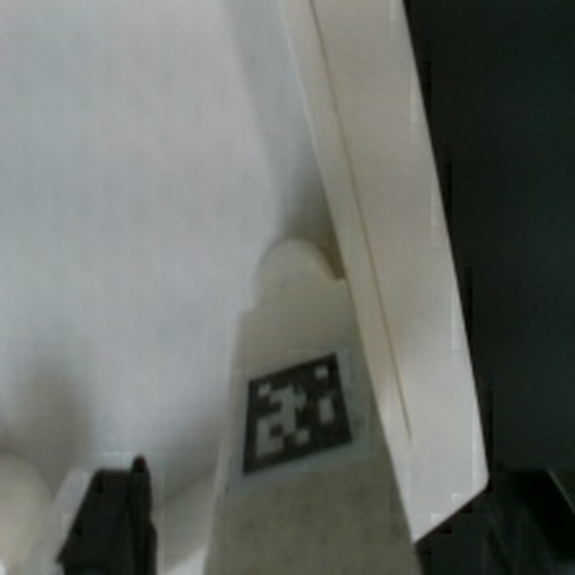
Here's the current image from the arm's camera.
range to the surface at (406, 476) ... 12.5 cm
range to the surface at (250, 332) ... 10.4 cm
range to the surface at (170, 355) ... 14.2 cm
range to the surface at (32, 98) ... 12.5 cm
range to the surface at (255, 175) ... 13.2 cm
